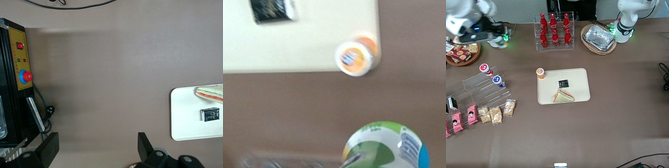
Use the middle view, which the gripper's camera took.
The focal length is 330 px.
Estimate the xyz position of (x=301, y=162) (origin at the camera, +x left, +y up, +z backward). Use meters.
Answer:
(0.071, -0.172, -0.748)

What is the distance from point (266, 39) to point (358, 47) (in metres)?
0.218

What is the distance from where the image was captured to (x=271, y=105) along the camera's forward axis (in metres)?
0.727

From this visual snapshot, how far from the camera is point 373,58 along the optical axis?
0.586 metres

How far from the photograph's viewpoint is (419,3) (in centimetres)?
57.4

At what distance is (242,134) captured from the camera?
772 millimetres

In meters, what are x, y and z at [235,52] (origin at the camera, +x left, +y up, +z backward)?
(0.192, 0.062, -0.713)

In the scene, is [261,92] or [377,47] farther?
[261,92]

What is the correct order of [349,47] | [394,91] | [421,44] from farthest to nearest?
[394,91]
[421,44]
[349,47]

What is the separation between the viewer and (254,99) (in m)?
0.734

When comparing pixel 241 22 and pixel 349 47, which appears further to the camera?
pixel 241 22

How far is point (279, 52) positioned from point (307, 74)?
0.223 feet

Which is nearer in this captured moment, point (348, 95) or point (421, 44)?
point (421, 44)

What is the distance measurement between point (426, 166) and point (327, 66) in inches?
19.02

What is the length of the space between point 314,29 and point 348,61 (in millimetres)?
126

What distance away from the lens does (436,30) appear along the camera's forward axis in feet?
1.901

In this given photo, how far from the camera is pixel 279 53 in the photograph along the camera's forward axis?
0.684m

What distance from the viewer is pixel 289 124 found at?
728 mm

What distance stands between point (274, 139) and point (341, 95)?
187 mm

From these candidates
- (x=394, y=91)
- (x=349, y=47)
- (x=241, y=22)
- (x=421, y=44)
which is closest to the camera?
(x=349, y=47)

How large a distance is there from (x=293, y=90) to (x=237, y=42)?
0.469 feet

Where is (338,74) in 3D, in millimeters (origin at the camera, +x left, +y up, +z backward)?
(-9, 17, -661)

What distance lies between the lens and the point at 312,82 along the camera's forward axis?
2.241 ft
